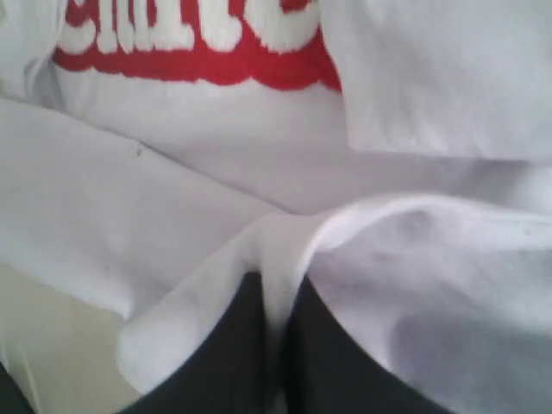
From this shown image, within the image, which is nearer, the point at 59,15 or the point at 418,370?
the point at 418,370

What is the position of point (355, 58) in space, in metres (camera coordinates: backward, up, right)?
(-0.124, 0.038, 0.024)

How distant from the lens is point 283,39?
0.517 feet

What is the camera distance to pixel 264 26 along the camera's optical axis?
0.531 ft

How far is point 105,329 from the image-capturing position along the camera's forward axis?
325 millimetres

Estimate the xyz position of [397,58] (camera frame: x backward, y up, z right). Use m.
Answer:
(-0.114, 0.034, 0.033)

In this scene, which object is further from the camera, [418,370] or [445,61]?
[418,370]

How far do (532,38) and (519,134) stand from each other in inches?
0.82

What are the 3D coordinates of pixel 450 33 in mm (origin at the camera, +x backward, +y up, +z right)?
(-102, 37, 42)

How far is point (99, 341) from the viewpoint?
335 millimetres

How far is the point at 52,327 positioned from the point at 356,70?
0.40 meters

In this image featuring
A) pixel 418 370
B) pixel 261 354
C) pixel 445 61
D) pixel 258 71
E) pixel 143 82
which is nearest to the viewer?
pixel 261 354

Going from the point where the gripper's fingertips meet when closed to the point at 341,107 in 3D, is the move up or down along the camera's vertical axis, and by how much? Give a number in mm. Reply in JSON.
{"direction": "up", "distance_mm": 60}

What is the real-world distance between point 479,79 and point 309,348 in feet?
0.24

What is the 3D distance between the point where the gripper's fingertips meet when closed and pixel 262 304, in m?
0.03

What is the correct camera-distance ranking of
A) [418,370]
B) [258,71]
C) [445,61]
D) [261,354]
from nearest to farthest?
1. [261,354]
2. [445,61]
3. [418,370]
4. [258,71]

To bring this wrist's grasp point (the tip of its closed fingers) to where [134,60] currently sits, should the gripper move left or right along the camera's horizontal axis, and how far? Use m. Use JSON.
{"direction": "left", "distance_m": 0.071}

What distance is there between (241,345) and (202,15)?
145 millimetres

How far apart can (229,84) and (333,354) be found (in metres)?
0.13

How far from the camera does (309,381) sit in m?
0.07

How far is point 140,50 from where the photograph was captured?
0.21m

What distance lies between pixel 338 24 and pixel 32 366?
0.51 metres

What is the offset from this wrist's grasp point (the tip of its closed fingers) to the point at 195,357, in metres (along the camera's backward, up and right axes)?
(0.046, 0.002, -0.013)

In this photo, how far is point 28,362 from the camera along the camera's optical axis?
47.6 cm

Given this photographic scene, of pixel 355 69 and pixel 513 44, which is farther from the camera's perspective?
pixel 355 69

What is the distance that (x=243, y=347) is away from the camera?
0.256ft

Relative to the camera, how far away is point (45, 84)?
287 millimetres
